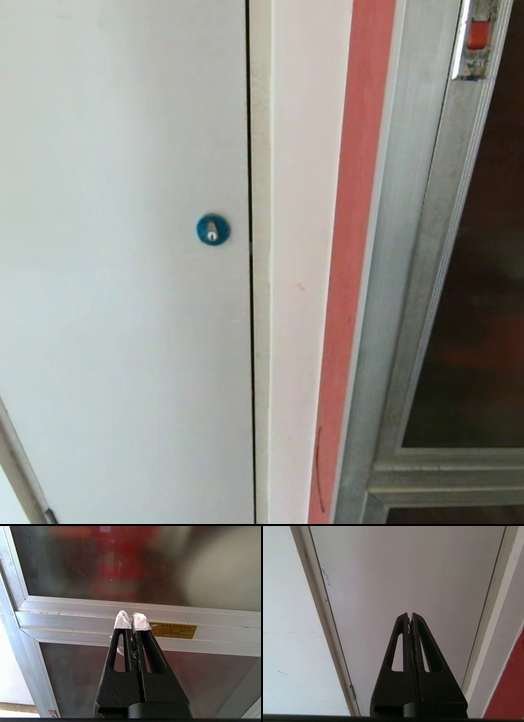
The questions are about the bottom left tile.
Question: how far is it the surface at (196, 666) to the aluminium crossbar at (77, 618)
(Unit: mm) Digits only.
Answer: 291

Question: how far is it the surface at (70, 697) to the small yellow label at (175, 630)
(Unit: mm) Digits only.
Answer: 358

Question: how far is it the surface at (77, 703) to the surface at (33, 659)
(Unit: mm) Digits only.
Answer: 208

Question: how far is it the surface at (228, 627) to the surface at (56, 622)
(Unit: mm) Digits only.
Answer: 333

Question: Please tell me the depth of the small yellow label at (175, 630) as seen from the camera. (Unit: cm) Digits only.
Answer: 34.9

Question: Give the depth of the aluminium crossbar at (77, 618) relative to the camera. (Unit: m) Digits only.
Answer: 0.331

